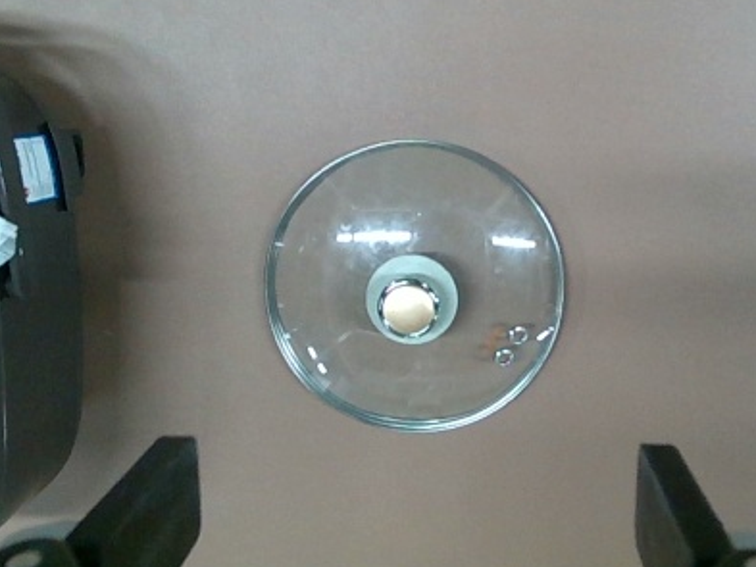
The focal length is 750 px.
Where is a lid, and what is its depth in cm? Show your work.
Pixel: (414, 260)
Edge pixels: (266, 285), (562, 285)
Span in pixels = 562 − 266 = 296 px
Actual span ≈ 24.0 cm
Distance = focal length × actual span / span in pixels = 750 × 24.0 / 296 = 60.8 cm
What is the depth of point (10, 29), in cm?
58.3
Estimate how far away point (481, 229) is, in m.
0.597
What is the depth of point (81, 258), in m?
0.607
